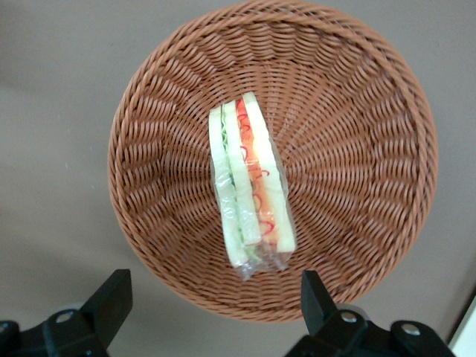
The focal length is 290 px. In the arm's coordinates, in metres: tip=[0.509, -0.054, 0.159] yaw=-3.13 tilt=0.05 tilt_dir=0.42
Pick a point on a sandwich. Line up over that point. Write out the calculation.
Sandwich: pixel (250, 193)
Spot straight below the gripper: (224, 250)
Gap right in the image ≈ 0.018 m
Gap up in the image ≈ 0.037 m
Image right, in the arm's axes = (cos(yaw), sin(yaw)) = (cos(-3.13), sin(-3.13)) = (-1.000, -0.012)
Image up, in the arm's axes = (-sin(yaw), cos(yaw)) = (0.012, -1.000)
Move = gap right × image right + gap up × image up = 0.018 × (-1.000, -0.012) + 0.037 × (0.012, -1.000) = (-0.018, -0.037) m
Goal = tip + move = (0.509, -0.054) + (-0.018, -0.037) = (0.491, -0.091) m
Distance to move = √((-0.018)² + (-0.037)²) = 0.041 m
Lined up before the move (within 0.02 m)? 0.041 ≥ 0.02, so no
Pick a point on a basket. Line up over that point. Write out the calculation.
Basket: pixel (356, 149)
Spot straight below the gripper: (224, 250)
Gap right in the image ≈ 0.124 m
Gap up in the image ≈ 0.059 m
Image right, in the arm's axes = (cos(yaw), sin(yaw)) = (cos(-3.13), sin(-3.13)) = (-1.000, -0.012)
Image up, in the arm's axes = (-sin(yaw), cos(yaw)) = (0.012, -1.000)
Move = gap right × image right + gap up × image up = 0.124 × (-1.000, -0.012) + 0.059 × (0.012, -1.000) = (-0.123, -0.060) m
Goal = tip + move = (0.509, -0.054) + (-0.123, -0.060) = (0.386, -0.114) m
Distance to move = √((-0.123)² + (-0.060)²) = 0.137 m
Lined up before the move (within 0.02 m)? 0.137 ≥ 0.02, so no
